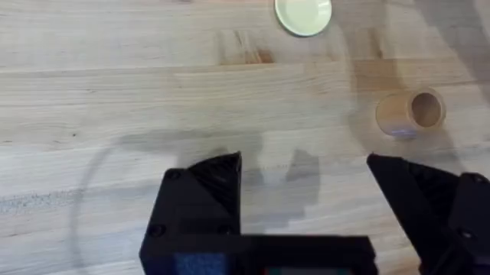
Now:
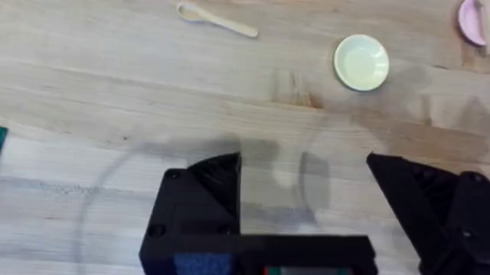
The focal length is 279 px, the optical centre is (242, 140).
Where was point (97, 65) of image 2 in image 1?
[21, 62]
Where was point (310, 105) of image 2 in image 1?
[261, 61]
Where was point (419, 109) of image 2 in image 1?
[369, 44]
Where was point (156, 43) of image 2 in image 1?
[82, 25]
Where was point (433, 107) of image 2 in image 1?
[382, 39]
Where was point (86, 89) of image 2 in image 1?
[16, 91]
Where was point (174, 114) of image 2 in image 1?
[121, 99]
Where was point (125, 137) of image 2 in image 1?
[73, 134]
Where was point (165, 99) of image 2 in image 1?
[107, 85]
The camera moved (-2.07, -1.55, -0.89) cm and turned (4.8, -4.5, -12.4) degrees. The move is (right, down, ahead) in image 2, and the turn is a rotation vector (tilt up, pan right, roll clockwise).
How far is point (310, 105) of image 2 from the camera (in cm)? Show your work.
Match in image 1: (261, 61)
Lens distortion: small
Corrected for the turn = (261, 61) rotated by (-4.8, 4.5, 12.4) degrees = (296, 93)
Parallax in x = 296 - 310 = -14 px
Pixels from centre = 296 - 242 = 54 px
Depth = (focal length · move right - pixels from centre · move ahead) / parallax = (279 · (-2.07) - 54 · (-0.89)) / (-14) = (-577.53 - (-48.06)) / (-14) = -529.47 / (-14) = 37.8 cm
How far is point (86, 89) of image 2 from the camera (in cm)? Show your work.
Match in image 1: (16, 91)
Lens distortion: small
Corrected for the turn = (16, 91) rotated by (-4.8, 4.5, 12.4) degrees = (65, 75)
Parallax in x = 65 - 86 = -21 px
Pixels from centre = 65 - 242 = -177 px
Depth = (focal length · move right - pixels from centre · move ahead) / parallax = (279 · (-2.07) - (-177) · (-0.89)) / (-21) = (-577.53 - 157.53) / (-21) = -735.06 / (-21) = 35.0 cm
